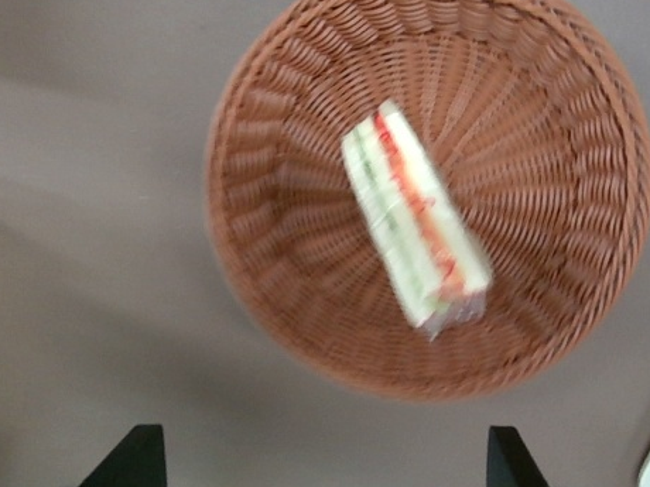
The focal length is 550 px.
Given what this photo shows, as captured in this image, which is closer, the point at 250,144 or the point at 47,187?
the point at 250,144

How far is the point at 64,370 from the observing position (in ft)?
1.681

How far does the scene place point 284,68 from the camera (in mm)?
366

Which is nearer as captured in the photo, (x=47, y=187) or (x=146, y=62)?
(x=146, y=62)

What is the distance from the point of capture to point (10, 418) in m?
0.539

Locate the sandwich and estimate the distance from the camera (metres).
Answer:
[416, 223], 0.308 metres

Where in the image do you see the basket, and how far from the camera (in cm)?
(269,251), 41.6 cm

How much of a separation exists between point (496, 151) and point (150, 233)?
0.917ft

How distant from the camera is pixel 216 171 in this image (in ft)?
1.236

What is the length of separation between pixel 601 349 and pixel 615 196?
0.452 ft

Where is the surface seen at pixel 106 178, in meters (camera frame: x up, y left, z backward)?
(0.051, 0.173, -0.453)

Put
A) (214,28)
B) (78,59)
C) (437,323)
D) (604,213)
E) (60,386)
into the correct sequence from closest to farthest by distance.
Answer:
(437,323) → (604,213) → (214,28) → (78,59) → (60,386)

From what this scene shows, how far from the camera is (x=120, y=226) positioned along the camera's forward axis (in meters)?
0.463

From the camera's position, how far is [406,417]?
1.509 ft

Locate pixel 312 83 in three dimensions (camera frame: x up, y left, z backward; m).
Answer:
(0.112, 0.007, -0.391)

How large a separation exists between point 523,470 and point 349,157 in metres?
0.267

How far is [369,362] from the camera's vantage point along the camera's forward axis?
0.408 m

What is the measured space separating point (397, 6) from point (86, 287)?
341 millimetres

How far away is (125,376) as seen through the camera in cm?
50.2
